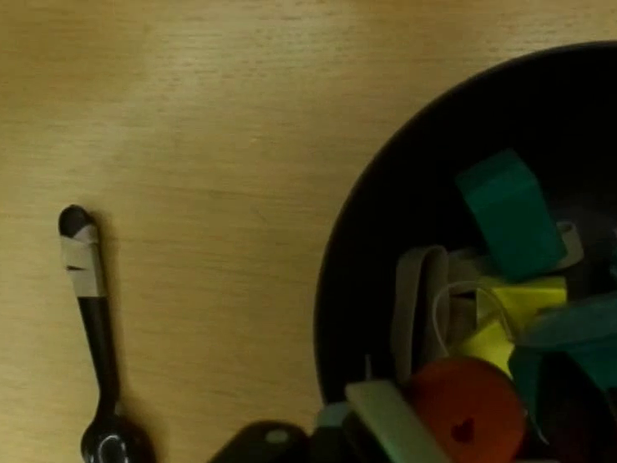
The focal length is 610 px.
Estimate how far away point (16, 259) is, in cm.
31.0
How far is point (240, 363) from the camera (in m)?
0.280
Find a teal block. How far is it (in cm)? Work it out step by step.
Position in the image: (498, 185)
Endpoints: (486, 159), (539, 273)
Size in pixels = √((539 - 486)² + (273 - 159)²) = 126 px
Physical size ≈ 4.5 cm
Distance from the camera = focal length · physical size / size in pixels = 610 · 4.5 / 126 = 21.8 cm
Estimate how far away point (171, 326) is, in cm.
28.9
